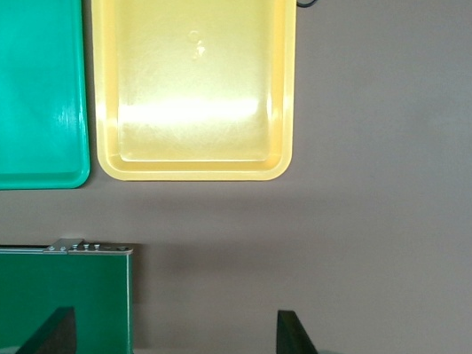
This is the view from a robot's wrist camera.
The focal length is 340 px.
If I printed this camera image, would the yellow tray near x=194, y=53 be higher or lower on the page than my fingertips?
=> Higher.
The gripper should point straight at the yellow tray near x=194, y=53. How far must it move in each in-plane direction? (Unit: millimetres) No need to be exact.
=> 4 mm to the right, 215 mm up.
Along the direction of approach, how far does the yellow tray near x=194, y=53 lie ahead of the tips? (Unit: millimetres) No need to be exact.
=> 337 mm.
